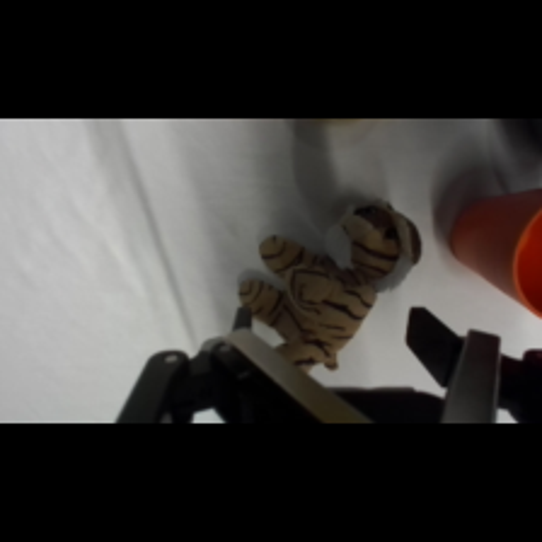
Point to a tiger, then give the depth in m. column 327, row 284, 0.176 m
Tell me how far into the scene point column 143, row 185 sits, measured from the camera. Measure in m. Point column 143, row 185 has a depth from the camera of 0.229 m.
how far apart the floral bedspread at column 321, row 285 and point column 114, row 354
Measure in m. There isn't a floral bedspread in this view.
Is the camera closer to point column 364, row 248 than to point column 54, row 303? Yes.
